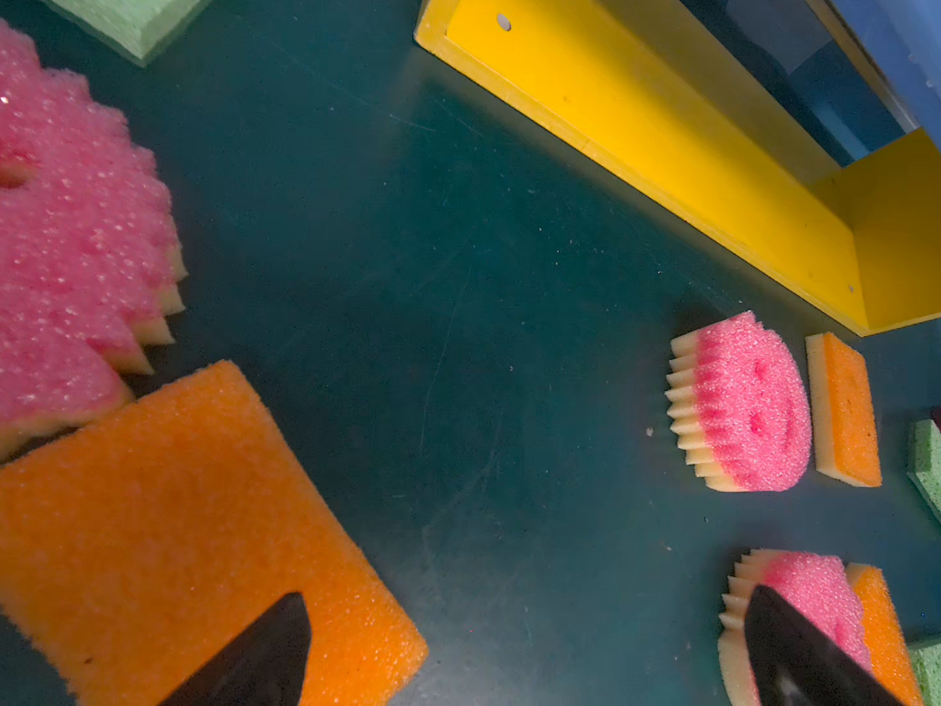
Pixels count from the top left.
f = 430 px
Q: If this image were split down the middle into two tiles, which tile would hold the pink sponge @ (740, 412), left or right?
A: right
Q: Measuring in pixels up from the bottom edge of the photo, is the pink sponge @ (740, 412) at a greater height than the orange sponge @ (131, 539)?
A: yes
Q: If a spotlight sweeping sideways lit the orange sponge @ (131, 539) first and then the pink sponge @ (740, 412), which way was it moving, right or left?
A: right
Q: Would the orange sponge @ (131, 539) lead if the pink sponge @ (740, 412) and the orange sponge @ (131, 539) got reeled in toward the camera together?
A: yes
Q: If both were the same real size, which would look smaller in the photo: the pink sponge @ (740, 412) or the orange sponge @ (131, 539)?
A: the pink sponge
